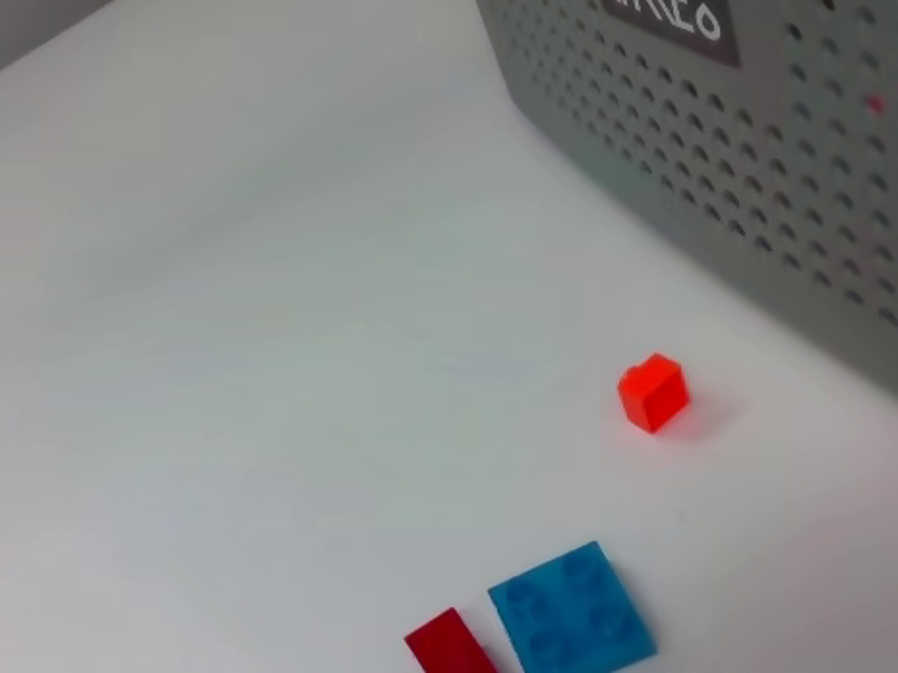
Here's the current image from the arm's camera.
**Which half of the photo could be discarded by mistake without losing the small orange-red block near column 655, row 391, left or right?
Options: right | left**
left

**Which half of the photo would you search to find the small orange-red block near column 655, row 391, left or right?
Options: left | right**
right

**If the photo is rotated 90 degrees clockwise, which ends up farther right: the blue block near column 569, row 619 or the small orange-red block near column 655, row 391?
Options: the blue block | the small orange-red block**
the small orange-red block

